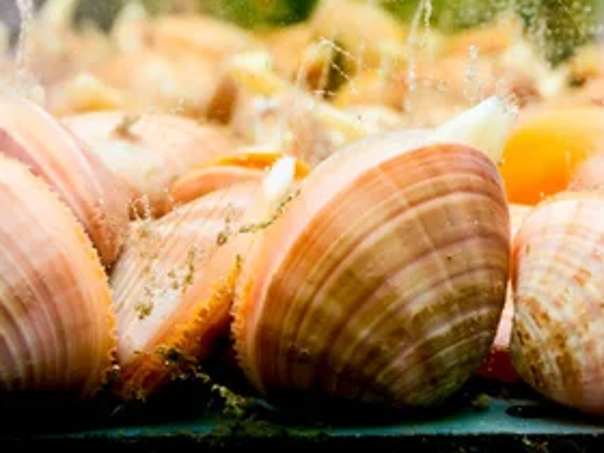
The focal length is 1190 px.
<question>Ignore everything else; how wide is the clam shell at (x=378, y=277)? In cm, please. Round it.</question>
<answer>Roughly 7 cm.</answer>
